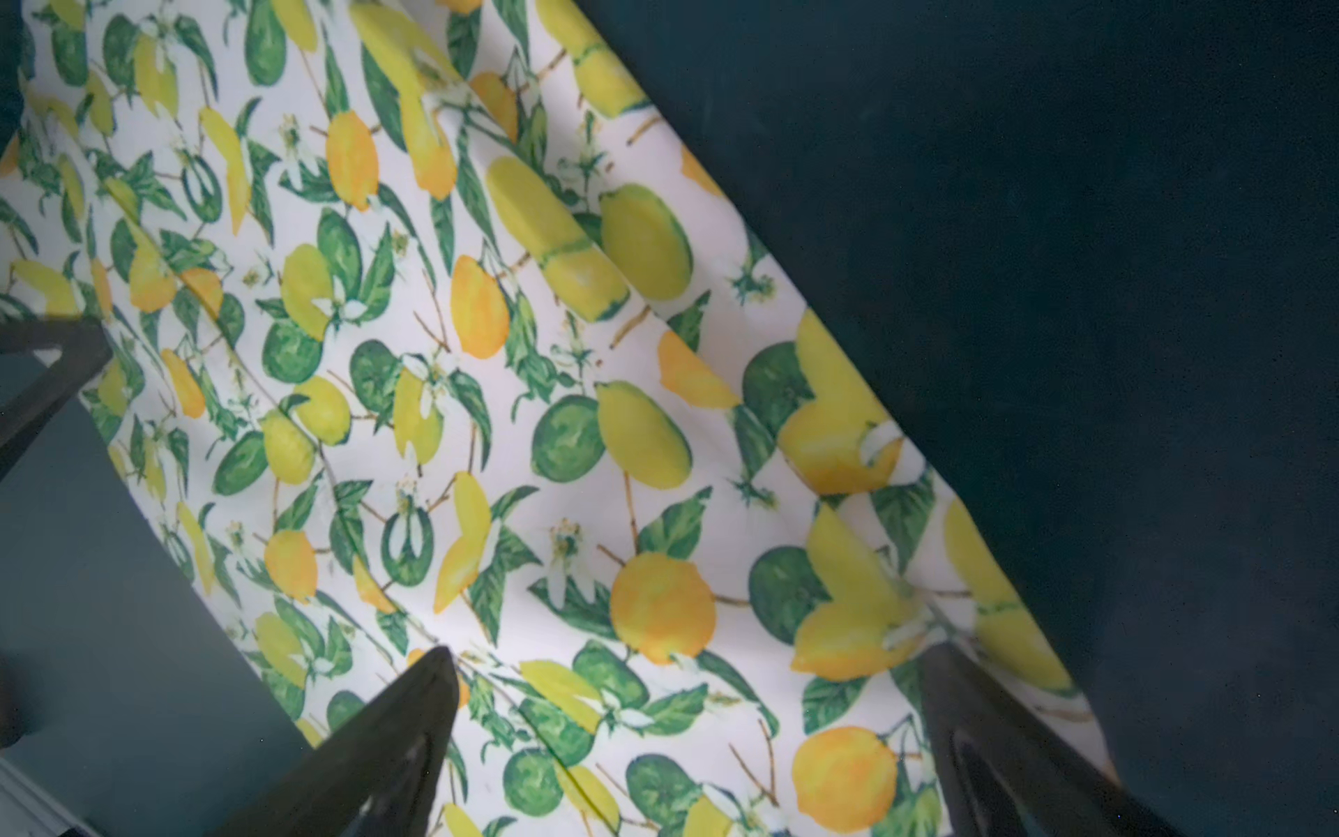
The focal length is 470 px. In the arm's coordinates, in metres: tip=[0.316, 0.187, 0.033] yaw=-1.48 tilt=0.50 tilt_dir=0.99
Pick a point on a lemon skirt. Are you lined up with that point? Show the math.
Lemon skirt: pixel (481, 408)
Where the gripper would land: (697, 641)
Error right in the picture ≈ -0.058 m
Error up in the picture ≈ 0.045 m
Picture right, in the arm's axes = (cos(yaw), sin(yaw)) = (cos(-1.48), sin(-1.48)) = (0.091, -0.996)
Picture up, in the arm's axes = (-sin(yaw), cos(yaw)) = (0.996, 0.091)
Move = error right * picture right + error up * picture up = -0.058 * (0.091, -0.996) + 0.045 * (0.996, 0.091) = (0.040, 0.062) m
Target = tip + move = (0.316, 0.187) + (0.040, 0.062) = (0.356, 0.249) m
Distance to move = sqrt(0.040^2 + 0.062^2) = 0.074 m
Lined up (within 0.02 m)? 0.074 >= 0.02, so no
